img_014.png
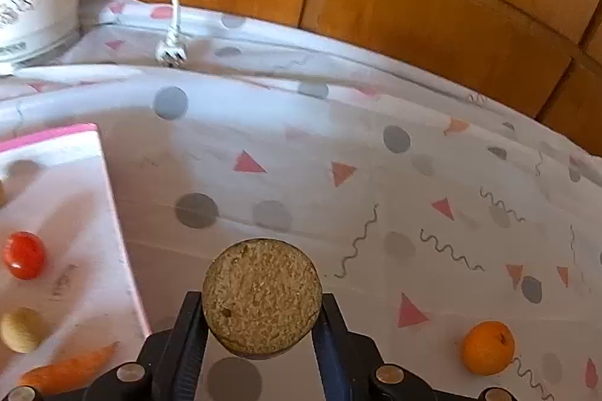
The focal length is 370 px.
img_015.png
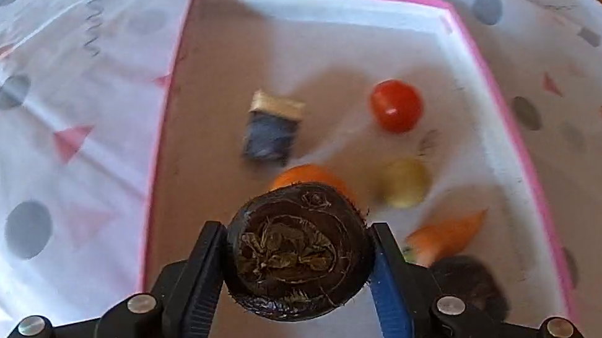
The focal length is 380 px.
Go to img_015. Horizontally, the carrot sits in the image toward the right.
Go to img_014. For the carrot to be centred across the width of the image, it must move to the right.
